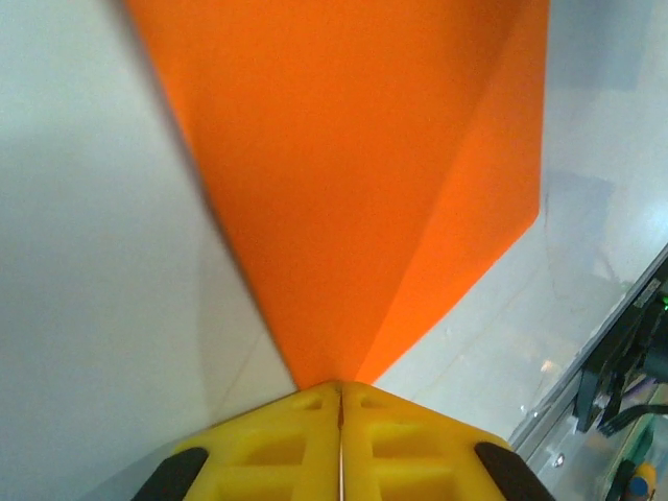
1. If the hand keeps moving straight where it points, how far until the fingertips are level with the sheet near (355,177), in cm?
0.7
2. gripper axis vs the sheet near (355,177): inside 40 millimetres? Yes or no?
No
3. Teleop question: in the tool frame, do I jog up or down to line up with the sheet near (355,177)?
up
